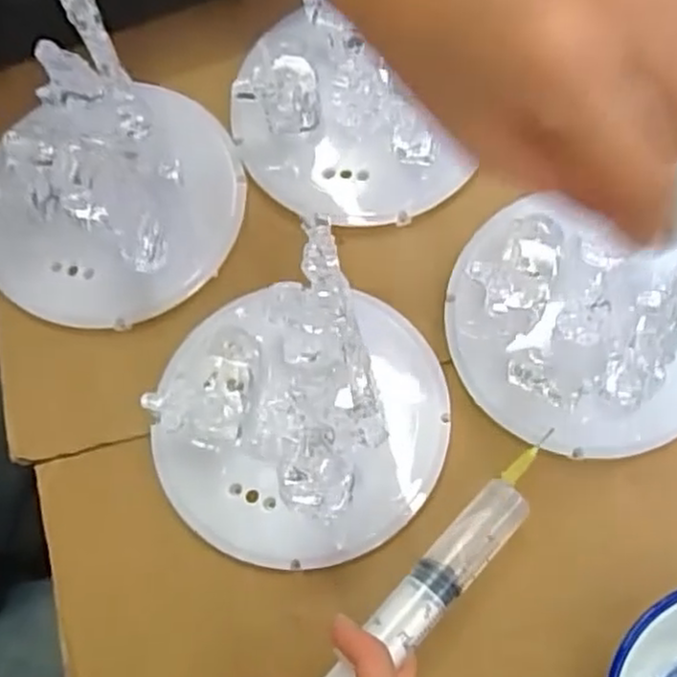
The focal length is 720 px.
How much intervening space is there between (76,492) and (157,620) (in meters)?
0.071

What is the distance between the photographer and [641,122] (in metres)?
0.178

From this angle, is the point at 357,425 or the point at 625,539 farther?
the point at 357,425

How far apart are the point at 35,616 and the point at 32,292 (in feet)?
0.629

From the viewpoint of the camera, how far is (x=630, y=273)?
313 mm

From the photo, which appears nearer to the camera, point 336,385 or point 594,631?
point 594,631

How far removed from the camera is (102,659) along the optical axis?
30.8 centimetres

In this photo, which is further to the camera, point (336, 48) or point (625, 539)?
point (336, 48)

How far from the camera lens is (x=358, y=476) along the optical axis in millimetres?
311

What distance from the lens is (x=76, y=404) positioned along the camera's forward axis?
1.154 feet

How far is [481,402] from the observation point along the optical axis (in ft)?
1.040

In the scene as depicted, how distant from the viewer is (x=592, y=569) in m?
0.281

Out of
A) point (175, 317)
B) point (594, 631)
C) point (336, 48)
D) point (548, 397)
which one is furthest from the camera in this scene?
point (336, 48)

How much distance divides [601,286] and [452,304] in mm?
67

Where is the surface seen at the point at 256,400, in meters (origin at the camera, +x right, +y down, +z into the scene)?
(-0.034, 0.030, 0.329)

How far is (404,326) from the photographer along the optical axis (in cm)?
33.6

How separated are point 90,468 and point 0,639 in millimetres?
158

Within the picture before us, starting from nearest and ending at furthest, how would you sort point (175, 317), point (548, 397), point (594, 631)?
point (594, 631), point (548, 397), point (175, 317)

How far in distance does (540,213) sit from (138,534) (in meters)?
0.233

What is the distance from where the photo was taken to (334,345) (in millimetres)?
335

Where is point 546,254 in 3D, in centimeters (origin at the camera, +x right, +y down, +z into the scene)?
(9.5, -3.6, 32.2)

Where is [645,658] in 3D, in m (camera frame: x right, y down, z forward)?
(0.123, 0.126, 0.254)

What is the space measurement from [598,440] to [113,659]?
23.3cm
